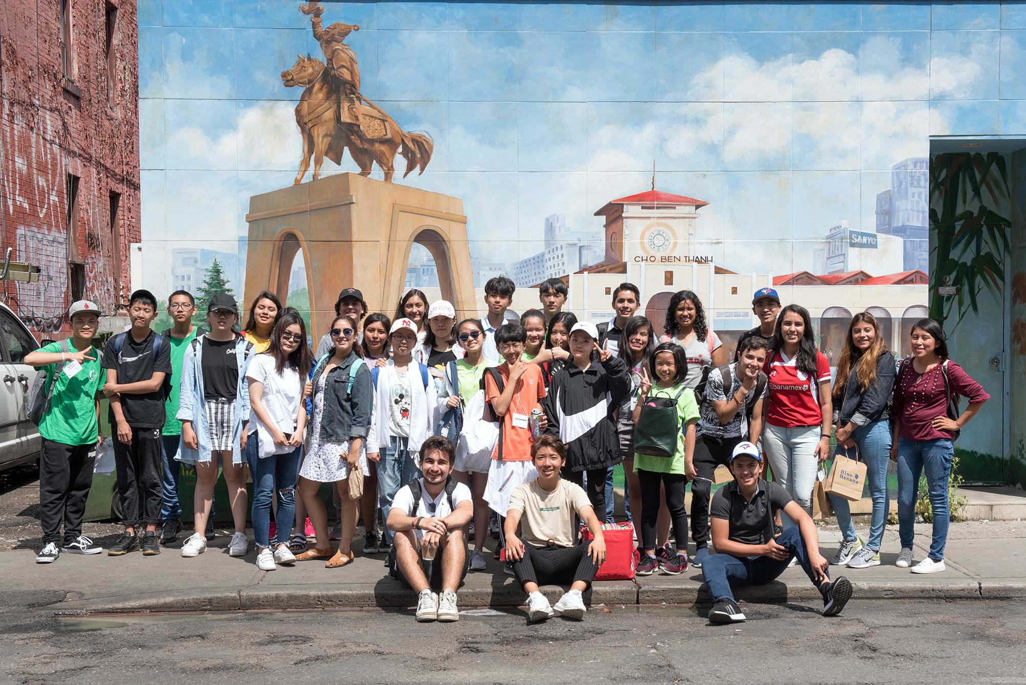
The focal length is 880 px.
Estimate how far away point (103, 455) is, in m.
7.29
